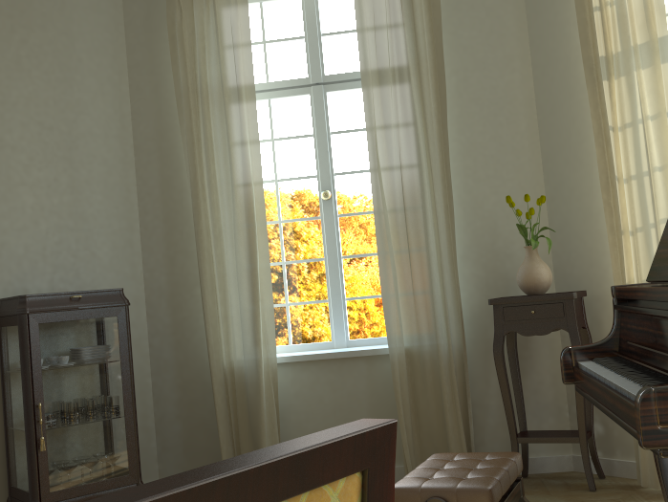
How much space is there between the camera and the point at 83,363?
484 cm

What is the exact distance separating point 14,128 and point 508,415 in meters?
3.49

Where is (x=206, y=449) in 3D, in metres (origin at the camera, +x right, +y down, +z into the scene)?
(-0.84, 1.31, 5.60)

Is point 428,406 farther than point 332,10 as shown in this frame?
No

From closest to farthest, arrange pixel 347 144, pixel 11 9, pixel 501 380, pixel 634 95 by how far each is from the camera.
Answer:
pixel 634 95 < pixel 501 380 < pixel 11 9 < pixel 347 144

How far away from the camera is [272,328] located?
5405mm

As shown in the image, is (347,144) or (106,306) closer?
(106,306)

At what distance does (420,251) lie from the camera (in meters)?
5.30

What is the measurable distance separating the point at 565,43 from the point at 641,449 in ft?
8.06

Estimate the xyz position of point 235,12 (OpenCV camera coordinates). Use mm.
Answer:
(-639, -1545, 5493)

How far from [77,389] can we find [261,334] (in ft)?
3.75

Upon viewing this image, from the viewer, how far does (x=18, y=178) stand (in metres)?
5.27

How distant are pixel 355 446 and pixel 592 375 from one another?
2661 mm

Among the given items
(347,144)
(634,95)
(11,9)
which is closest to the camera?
(634,95)

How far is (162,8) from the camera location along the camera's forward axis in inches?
227

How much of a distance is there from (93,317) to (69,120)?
140 centimetres

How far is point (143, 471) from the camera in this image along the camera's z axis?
558 centimetres

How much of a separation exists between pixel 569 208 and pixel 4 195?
137 inches

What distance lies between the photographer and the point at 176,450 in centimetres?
563

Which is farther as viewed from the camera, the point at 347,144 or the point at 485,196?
the point at 347,144

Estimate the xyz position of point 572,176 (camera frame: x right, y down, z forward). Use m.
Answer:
(1.48, -0.46, 5.22)

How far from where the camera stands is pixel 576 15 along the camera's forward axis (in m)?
4.91

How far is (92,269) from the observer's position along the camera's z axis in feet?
18.0
